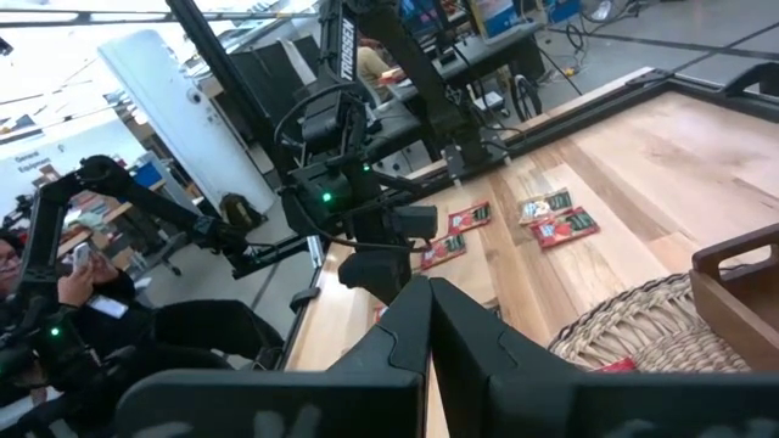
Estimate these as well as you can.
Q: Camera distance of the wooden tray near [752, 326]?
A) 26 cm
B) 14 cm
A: A
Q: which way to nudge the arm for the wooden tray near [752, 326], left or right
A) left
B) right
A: B
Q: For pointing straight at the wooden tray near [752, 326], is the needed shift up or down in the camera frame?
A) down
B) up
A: A
